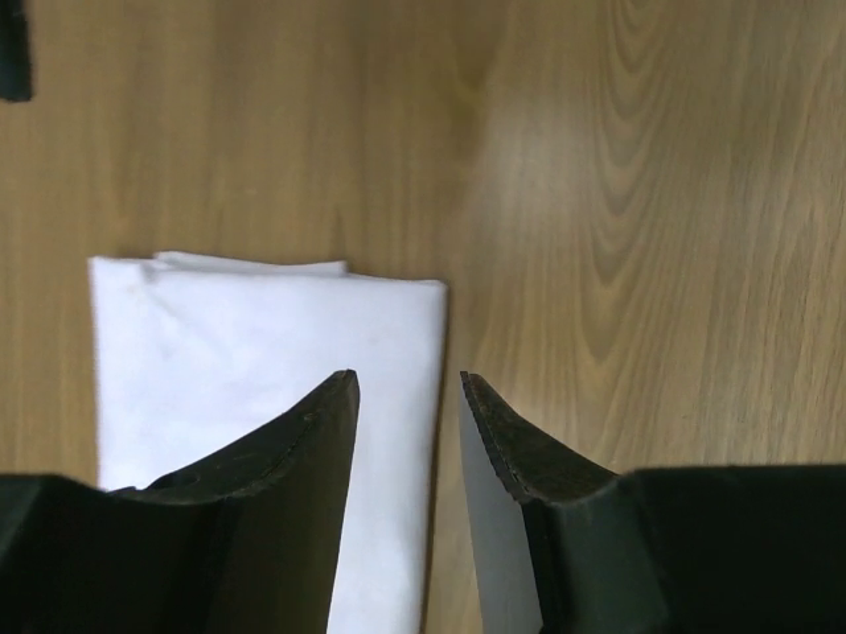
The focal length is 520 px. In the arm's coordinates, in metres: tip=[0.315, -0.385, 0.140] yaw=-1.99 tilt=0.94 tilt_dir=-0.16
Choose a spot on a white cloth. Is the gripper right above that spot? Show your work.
White cloth: pixel (213, 344)
Going straight down, the gripper lands at: (487, 359)
Error right in the image: about -0.142 m
Error up in the image: about 0.008 m
Image right, in the arm's axes = (cos(yaw), sin(yaw)) = (cos(-1.99), sin(-1.99)) = (-0.407, -0.913)
Image up, in the arm's axes = (-sin(yaw), cos(yaw)) = (0.913, -0.407)
Move = error right * image right + error up * image up = -0.142 * (-0.407, -0.913) + 0.008 * (0.913, -0.407) = (0.065, 0.126) m
Goal = tip + move = (0.315, -0.385) + (0.065, 0.126) = (0.380, -0.259) m
Length of the move = sqrt(0.065^2 + 0.126^2) = 0.142 m
Lined up (within 0.02 m)? 0.142 >= 0.02, so no
